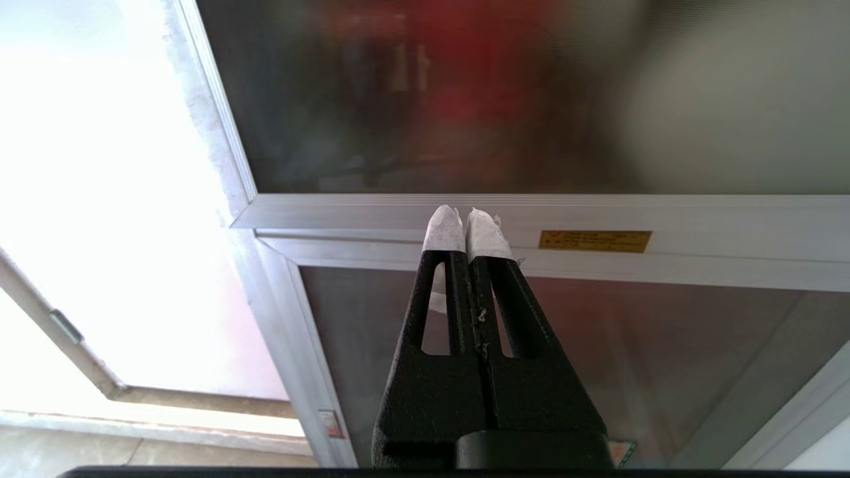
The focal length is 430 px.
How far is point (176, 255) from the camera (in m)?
0.740
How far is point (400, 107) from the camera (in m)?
0.325
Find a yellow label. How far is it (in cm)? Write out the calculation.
Pixel: (594, 239)
Edge pixels: (539, 241), (648, 242)
Apparent size = √((648 - 539)² + (242 - 241)²) = 109 px
Physical size ≈ 8.7 cm
Depth = focal length · physical size / apparent size = 430 · 8.7 / 109 = 34.3 cm
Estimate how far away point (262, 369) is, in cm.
95.1
